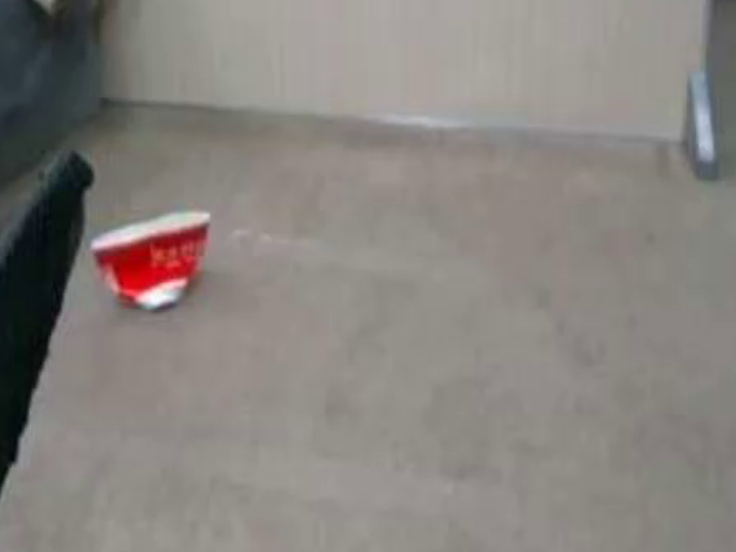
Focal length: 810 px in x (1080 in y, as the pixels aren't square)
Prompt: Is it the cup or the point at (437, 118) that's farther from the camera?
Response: The point at (437, 118)

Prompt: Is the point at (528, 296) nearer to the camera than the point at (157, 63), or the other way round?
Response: The point at (528, 296)

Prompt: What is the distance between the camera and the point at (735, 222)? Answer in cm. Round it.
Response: Around 122 cm

